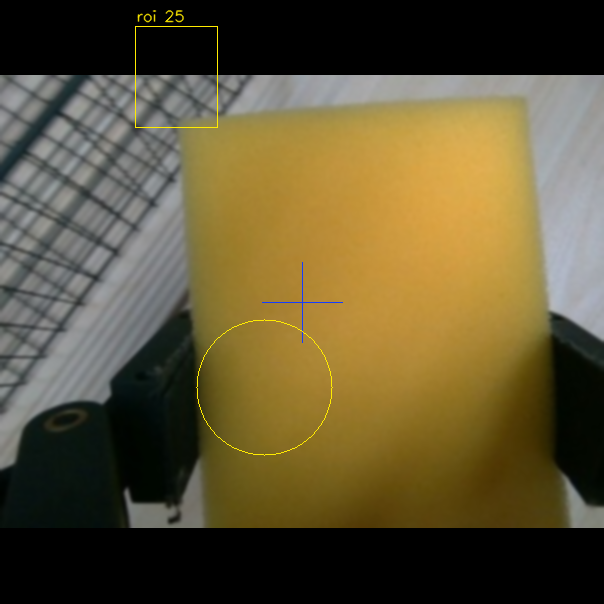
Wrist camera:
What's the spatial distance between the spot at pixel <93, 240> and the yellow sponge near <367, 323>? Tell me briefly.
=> About 15.8 centimetres.
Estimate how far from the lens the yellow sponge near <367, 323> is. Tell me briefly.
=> Estimated at 7.4 centimetres.
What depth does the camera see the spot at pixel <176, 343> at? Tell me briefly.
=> It's 7.8 centimetres away.
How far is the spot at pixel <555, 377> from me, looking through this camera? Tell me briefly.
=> The depth is 7.7 centimetres.
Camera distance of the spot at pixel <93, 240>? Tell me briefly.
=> Around 18.8 centimetres.
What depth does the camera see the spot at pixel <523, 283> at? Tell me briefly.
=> Looks like 7.5 centimetres.
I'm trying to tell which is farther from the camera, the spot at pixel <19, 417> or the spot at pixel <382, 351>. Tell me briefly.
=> The spot at pixel <19, 417> is farther.
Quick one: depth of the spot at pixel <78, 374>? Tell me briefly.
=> That's 18.1 centimetres.
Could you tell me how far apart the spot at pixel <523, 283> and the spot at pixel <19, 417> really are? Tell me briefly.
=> Roughly 19.9 centimetres in a straight line.
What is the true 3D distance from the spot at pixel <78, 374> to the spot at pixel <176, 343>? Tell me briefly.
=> 12.8 centimetres or so.
